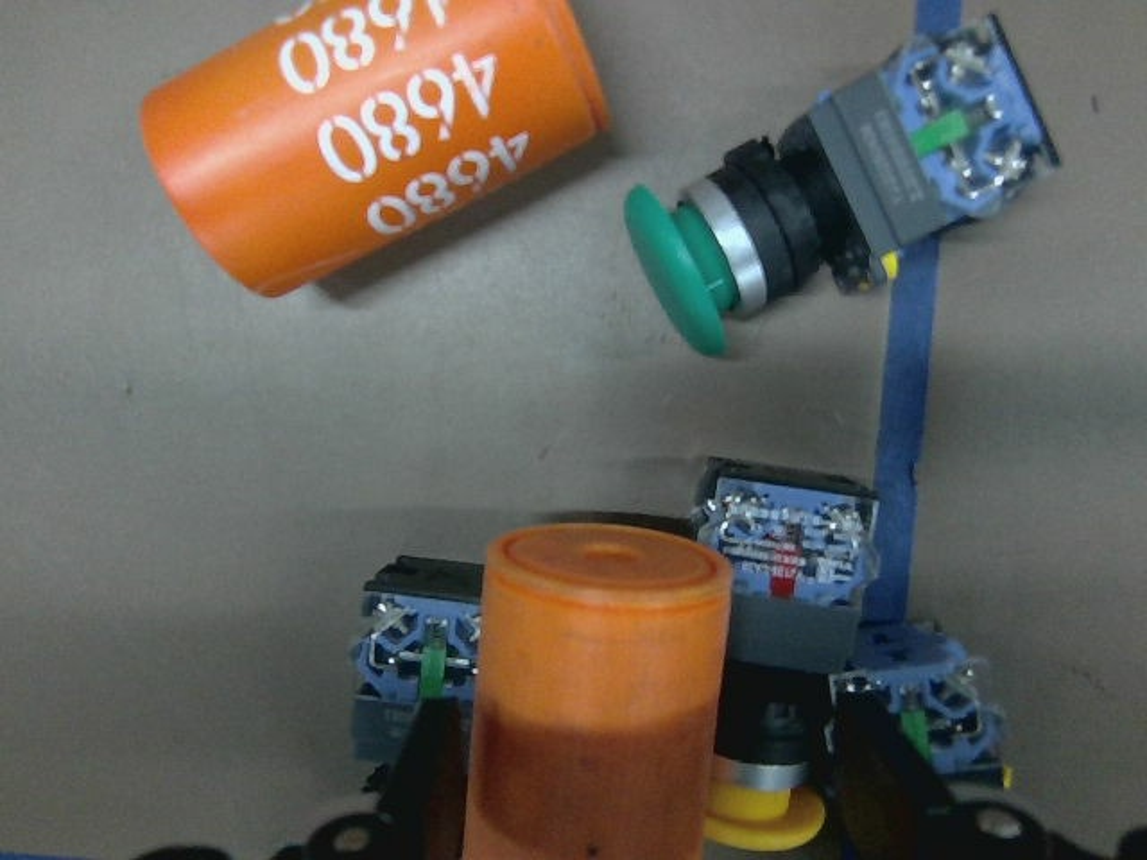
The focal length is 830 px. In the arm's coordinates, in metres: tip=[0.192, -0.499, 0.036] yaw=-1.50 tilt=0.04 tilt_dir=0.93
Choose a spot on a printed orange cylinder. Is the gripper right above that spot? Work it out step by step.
Printed orange cylinder: pixel (603, 617)
Going straight down, the gripper lands at: (643, 731)
Error right in the picture: about -0.007 m
Error up in the picture: about 0.031 m
Picture right, in the arm's axes = (cos(yaw), sin(yaw)) = (cos(-1.50), sin(-1.50)) = (0.071, -0.997)
Picture up, in the arm's axes = (-sin(yaw), cos(yaw)) = (0.997, 0.071)
Move = error right * picture right + error up * picture up = -0.007 * (0.071, -0.997) + 0.031 * (0.997, 0.071) = (0.030, 0.009) m
Target = tip + move = (0.192, -0.499) + (0.030, 0.009) = (0.222, -0.490) m
Distance to move = sqrt(0.030^2 + 0.009^2) = 0.031 m
Lined up (within 0.02 m)? 0.031 >= 0.02, so no
